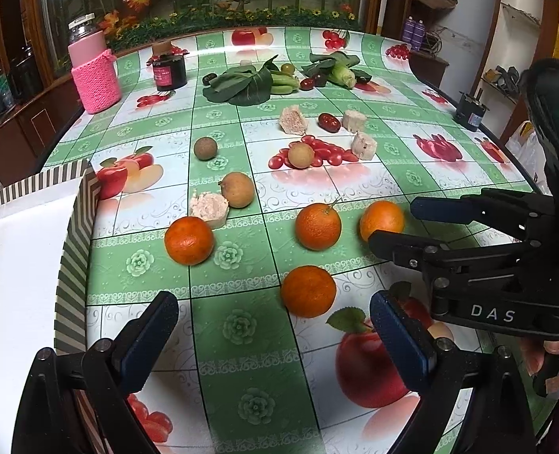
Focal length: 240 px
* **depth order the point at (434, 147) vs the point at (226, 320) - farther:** The point at (434, 147).
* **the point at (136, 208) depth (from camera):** 7 in.
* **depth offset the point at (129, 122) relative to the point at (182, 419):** 7 in.
